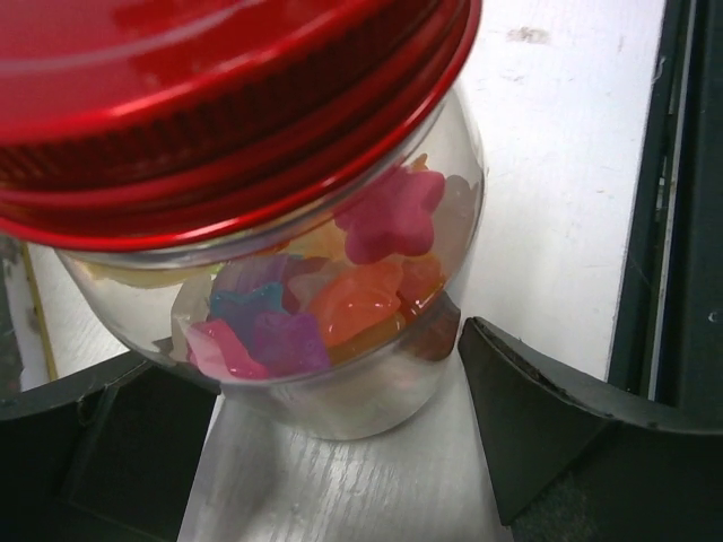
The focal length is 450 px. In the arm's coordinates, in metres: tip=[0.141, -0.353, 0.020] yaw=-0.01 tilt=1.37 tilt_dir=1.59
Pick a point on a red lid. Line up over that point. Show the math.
Red lid: at (164, 123)
Going straight down, the gripper lands at: (349, 338)
Gap right in the image ≈ -0.001 m
Gap up in the image ≈ -0.018 m, after correcting for the viewing angle (in raw pixels, the point is above the landing spot)
Image right, in the arm's axes = (cos(yaw), sin(yaw)) = (cos(-0.01), sin(-0.01)) = (1.000, -0.010)
Image up, in the arm's axes = (-sin(yaw), cos(yaw)) = (0.010, 1.000)
Move = gap right × image right + gap up × image up = -0.001 × (1.000, -0.010) + (-0.018) × (0.010, 1.000) = (-0.001, -0.018) m
New position = tip + move = (0.141, -0.353) + (-0.001, -0.018) = (0.140, -0.371) m
Distance to move = √((-0.001)² + (-0.018)²) = 0.018 m
Lined up before the move (within 0.02 m)? 0.018 < 0.02, so yes
